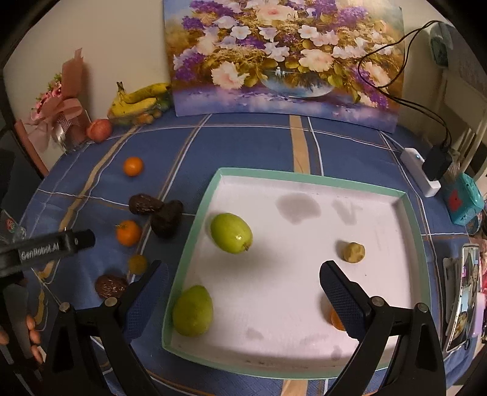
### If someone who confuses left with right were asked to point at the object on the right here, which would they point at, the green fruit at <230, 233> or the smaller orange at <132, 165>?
the smaller orange

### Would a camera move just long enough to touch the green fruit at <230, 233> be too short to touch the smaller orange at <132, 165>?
yes

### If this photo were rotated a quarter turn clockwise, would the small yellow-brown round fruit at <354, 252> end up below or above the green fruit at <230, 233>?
below

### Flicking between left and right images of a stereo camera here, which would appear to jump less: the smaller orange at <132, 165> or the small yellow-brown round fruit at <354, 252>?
the smaller orange

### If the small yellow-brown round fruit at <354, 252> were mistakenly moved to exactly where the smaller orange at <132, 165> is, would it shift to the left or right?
left

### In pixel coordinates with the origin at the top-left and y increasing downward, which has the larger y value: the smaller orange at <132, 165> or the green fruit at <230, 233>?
the green fruit

